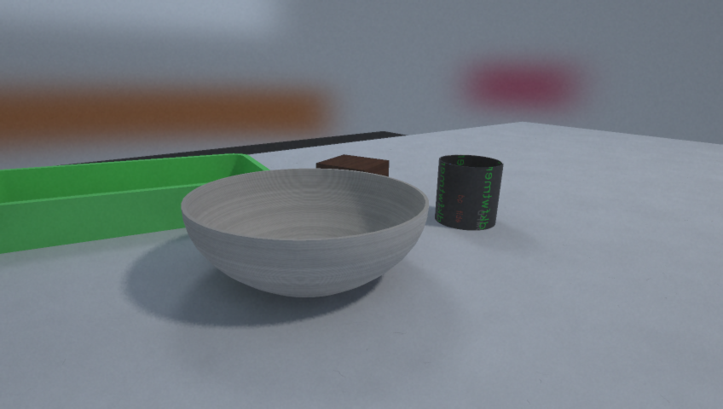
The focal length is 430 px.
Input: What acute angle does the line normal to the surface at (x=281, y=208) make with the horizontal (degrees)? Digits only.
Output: 38
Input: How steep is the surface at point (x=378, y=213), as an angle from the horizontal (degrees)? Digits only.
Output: 55
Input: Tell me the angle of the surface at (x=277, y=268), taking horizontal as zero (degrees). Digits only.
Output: 69
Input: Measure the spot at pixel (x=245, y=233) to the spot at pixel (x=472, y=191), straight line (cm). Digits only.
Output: 17.9
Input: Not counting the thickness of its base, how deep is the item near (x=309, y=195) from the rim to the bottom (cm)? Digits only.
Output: 4.6
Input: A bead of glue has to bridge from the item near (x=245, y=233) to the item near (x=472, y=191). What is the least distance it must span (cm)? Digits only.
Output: 6.2
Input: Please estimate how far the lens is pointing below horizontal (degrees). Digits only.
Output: 18
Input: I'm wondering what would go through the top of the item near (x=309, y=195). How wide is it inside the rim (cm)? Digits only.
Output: 14.3
